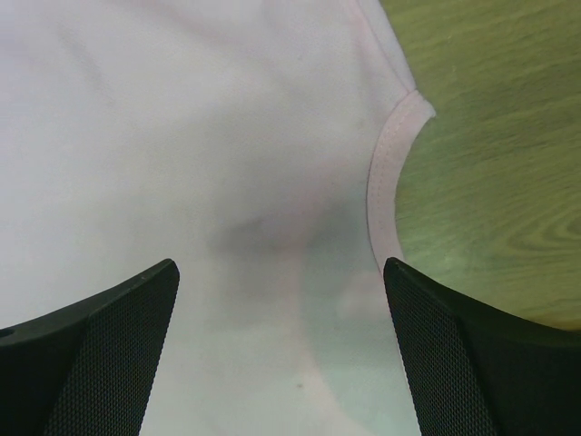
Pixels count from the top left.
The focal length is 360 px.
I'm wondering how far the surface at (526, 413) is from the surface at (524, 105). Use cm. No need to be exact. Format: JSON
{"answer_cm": 15}
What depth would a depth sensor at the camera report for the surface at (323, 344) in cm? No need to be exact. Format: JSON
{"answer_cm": 19}
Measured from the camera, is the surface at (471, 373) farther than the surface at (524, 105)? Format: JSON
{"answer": false}
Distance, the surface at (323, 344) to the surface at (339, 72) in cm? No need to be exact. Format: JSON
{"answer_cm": 14}
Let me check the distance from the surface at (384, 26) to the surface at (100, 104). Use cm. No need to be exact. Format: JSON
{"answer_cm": 14}
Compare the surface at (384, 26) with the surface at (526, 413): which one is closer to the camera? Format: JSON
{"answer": "surface at (526, 413)"}
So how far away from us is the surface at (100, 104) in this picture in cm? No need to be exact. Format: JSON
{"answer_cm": 17}
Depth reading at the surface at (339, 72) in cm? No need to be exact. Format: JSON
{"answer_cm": 16}
